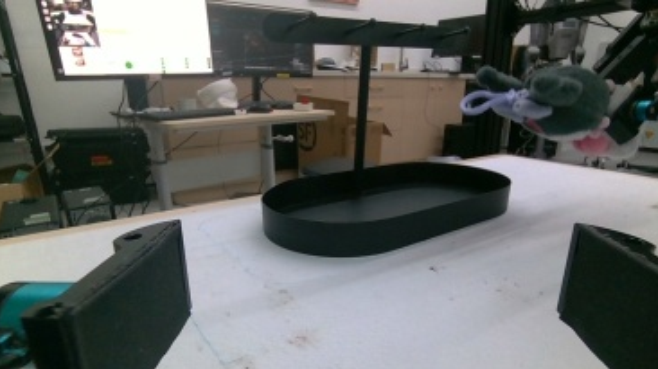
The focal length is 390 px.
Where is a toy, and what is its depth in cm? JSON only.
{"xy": [558, 103], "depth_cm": 27.9}
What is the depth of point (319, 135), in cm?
247.5
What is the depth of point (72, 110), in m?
2.502
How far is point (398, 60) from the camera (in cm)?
316.4
